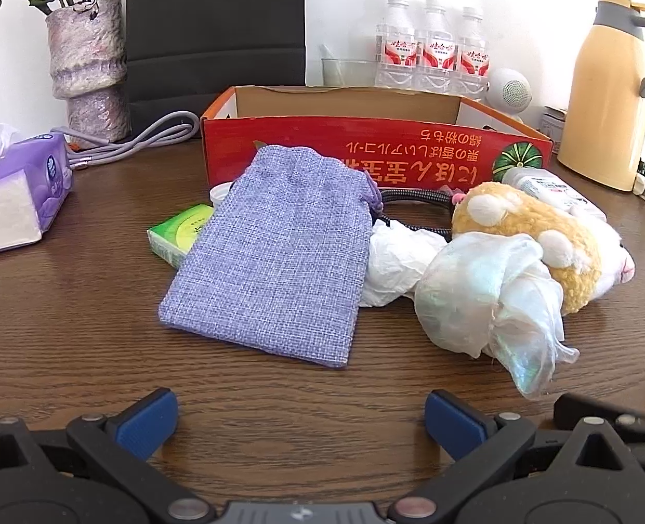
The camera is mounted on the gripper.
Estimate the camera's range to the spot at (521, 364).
Approx. 141 mm

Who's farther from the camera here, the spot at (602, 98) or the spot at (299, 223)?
The spot at (602, 98)

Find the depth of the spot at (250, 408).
Approx. 149 mm

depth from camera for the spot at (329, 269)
Approx. 192 mm

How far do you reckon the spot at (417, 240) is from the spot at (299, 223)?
Approx. 64 mm

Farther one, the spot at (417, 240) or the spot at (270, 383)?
The spot at (417, 240)

